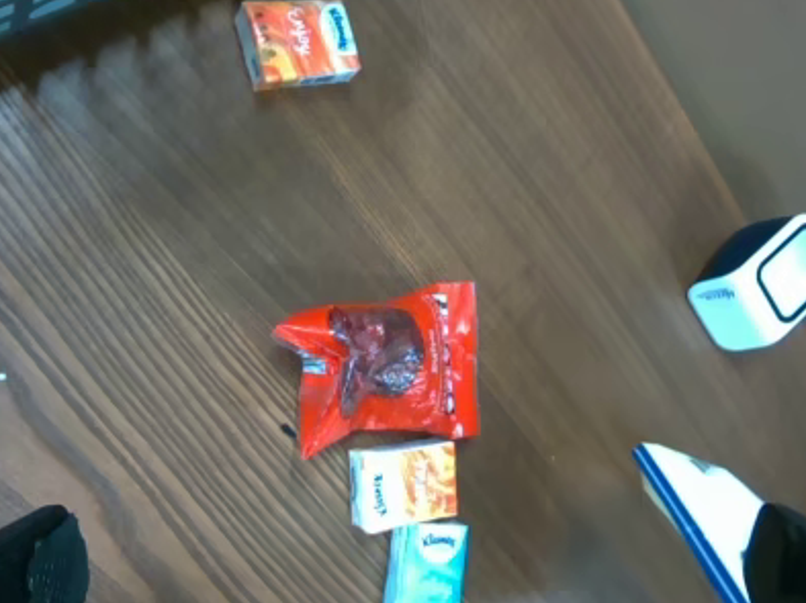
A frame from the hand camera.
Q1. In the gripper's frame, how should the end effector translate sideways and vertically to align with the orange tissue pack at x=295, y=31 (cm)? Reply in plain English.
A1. In gripper coordinates, pointing the fingers straight at the orange tissue pack at x=295, y=31 calls for a shift of 8.0 cm to the left and 4.3 cm up.

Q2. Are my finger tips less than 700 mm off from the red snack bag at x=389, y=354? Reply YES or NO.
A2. YES

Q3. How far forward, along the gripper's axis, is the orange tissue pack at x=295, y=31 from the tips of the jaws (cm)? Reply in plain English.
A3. The fingertips would draw even with the orange tissue pack at x=295, y=31 after a forward move of 40.0 cm.

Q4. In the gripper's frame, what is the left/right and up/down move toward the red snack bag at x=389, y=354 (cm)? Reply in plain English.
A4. The sideways and vertical offset from the gripper's axis to the red snack bag at x=389, y=354 is 1.7 cm to the left and 14.3 cm down.

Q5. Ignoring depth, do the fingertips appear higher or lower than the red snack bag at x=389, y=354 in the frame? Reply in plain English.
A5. In the frame, the fingertips appear lower than the red snack bag at x=389, y=354.

